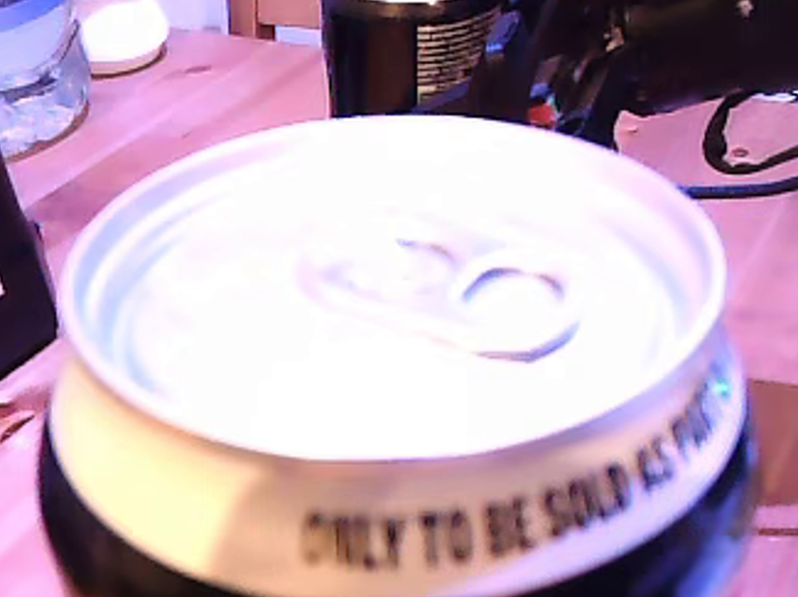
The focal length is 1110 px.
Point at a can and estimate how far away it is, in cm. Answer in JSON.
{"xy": [401, 472], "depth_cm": 7.8}
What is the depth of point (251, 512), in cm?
8.0
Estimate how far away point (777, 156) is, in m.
0.599
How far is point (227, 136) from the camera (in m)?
0.671
